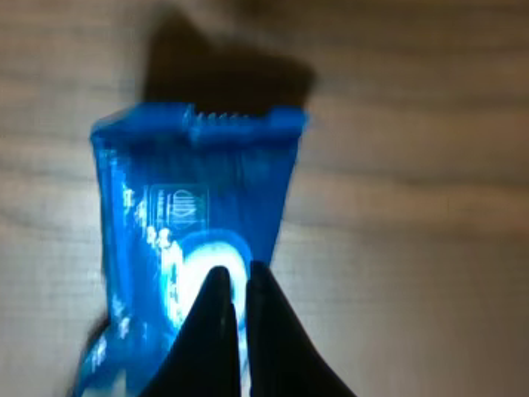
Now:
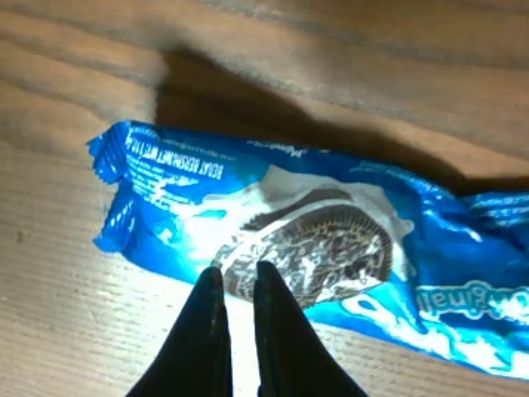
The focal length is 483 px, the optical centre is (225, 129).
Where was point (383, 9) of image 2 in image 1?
[94, 52]
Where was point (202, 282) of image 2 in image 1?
on the gripper
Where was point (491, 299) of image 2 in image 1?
hidden
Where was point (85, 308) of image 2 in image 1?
out of view
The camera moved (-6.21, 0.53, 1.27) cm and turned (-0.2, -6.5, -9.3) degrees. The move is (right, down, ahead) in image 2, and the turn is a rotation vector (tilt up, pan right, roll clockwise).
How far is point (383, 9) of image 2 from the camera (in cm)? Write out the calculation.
Same point in image 1: (94, 52)
Lens distortion: small
Without the rotation = (94, 52) rotated by (0.2, 6.5, 9.3) degrees = (165, 37)
Parallax in x = 165 − 383 = -218 px
Pixels from centre = 165 − 225 = -60 px
Depth = (focal length × move right − pixels from centre × move ahead) ÷ parallax = (483 × (-6.21) − (-60) × 1.27) ÷ (-218) = (-2999.43 − (-76.2)) ÷ (-218) = -2923.23 ÷ (-218) = 13.4 cm
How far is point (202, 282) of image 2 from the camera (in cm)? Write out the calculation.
Same point in image 1: it moves with the camera, so can't triangulate
Estimated depth ≈ 8.4 cm
